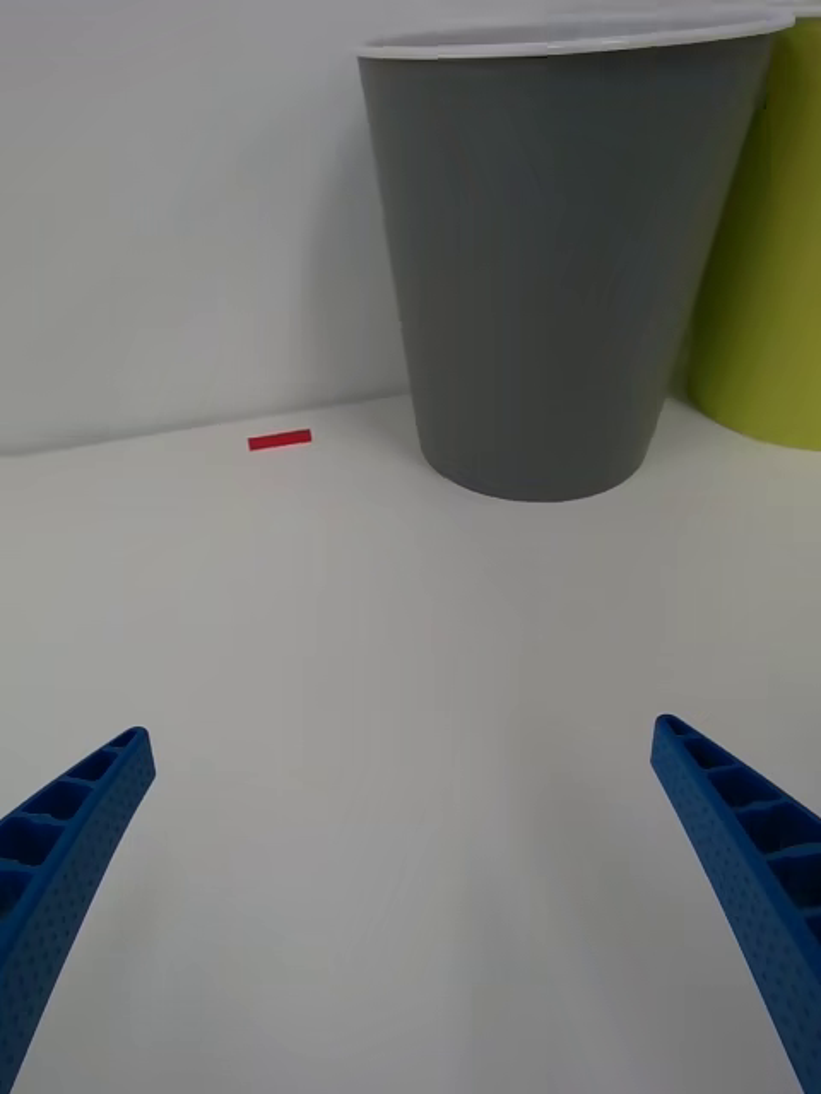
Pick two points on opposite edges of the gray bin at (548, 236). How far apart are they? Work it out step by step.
True span ≈ 27.3 cm
Edges: (573, 21), (627, 475)
Span in pixels = √((627 - 573)² + (475 - 21)²) = 457 px
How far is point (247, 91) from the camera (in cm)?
39.2
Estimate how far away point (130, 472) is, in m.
0.462
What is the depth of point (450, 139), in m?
0.287
